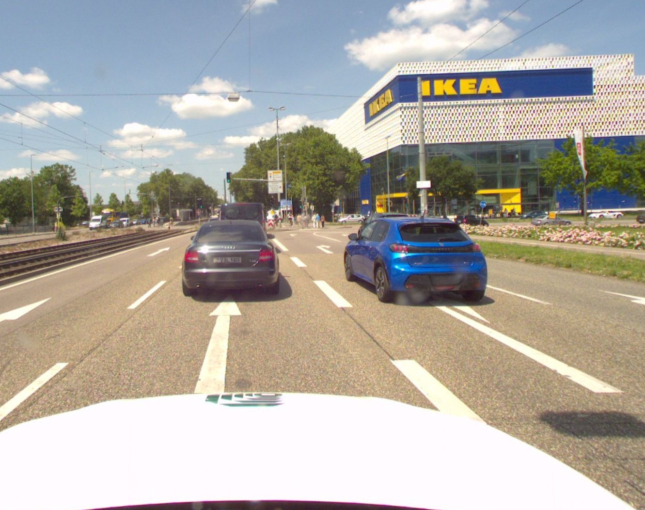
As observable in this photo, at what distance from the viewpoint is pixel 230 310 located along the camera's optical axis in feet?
24.5

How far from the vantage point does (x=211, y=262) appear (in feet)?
26.3

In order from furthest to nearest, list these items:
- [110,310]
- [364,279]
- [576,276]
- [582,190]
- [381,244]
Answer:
[582,190] > [576,276] > [364,279] > [381,244] > [110,310]

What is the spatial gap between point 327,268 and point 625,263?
6.94 meters

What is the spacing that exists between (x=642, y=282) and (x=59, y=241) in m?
33.5

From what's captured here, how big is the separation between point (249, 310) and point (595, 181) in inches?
3711

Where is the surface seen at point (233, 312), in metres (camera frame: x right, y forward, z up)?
(-1.49, 7.47, -0.90)

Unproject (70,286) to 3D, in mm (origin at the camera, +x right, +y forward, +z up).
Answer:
(-5635, 9665, -725)

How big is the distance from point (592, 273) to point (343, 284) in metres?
6.34

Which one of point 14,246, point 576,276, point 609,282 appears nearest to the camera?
point 609,282

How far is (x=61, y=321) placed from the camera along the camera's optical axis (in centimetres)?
642

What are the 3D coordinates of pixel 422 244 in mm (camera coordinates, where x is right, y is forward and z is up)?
(1420, 7602, 182)

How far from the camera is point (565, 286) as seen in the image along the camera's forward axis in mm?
10513

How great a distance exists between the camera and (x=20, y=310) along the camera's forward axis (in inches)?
282

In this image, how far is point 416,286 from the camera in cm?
760

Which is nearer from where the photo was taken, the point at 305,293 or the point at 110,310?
the point at 110,310

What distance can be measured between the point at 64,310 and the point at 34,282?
397 cm

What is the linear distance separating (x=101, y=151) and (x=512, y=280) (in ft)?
103

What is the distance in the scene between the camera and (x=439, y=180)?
8366 cm

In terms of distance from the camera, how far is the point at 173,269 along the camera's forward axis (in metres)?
12.7

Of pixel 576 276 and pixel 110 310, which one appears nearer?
pixel 110 310

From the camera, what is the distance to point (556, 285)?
10630 millimetres

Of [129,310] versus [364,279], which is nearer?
[129,310]
